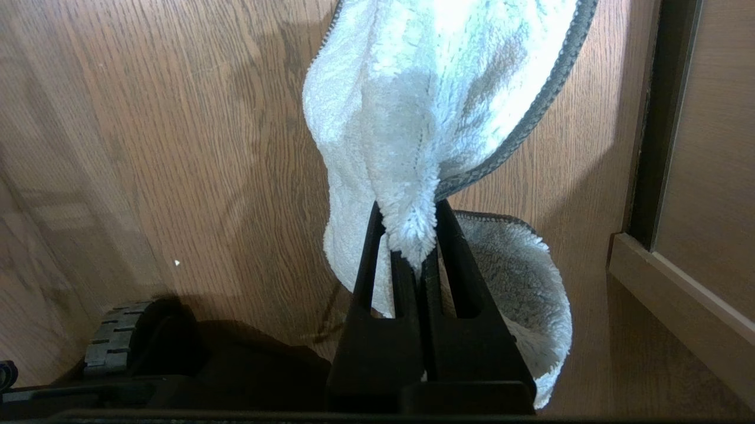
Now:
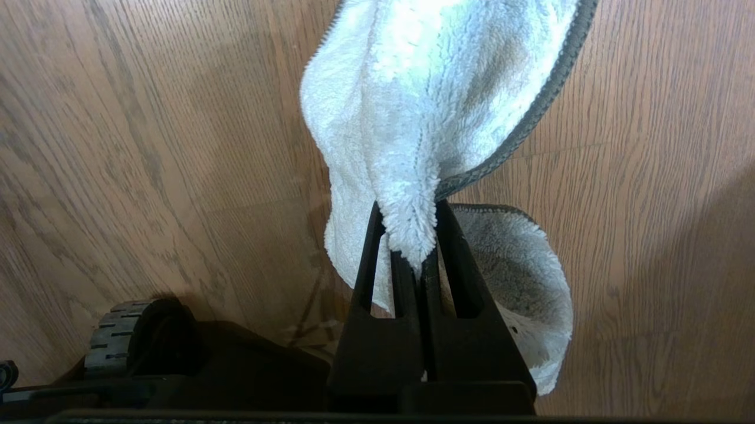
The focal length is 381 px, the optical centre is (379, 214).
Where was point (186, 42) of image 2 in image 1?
out of view
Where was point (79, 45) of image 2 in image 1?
out of view
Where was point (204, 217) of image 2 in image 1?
[38, 223]
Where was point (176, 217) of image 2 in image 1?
[11, 222]
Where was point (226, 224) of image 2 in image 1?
[62, 231]
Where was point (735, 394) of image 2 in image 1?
out of view
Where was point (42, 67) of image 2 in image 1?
out of view
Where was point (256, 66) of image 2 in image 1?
[66, 81]
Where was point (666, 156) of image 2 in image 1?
[503, 188]
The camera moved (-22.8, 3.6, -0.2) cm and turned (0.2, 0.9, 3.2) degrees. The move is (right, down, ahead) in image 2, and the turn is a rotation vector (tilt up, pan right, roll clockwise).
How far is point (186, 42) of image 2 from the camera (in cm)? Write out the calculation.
In image 1: out of view, so can't triangulate
Depth ≈ 40.1 cm
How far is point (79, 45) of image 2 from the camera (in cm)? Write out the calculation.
In image 1: out of view, so can't triangulate
Depth ≈ 39.7 cm
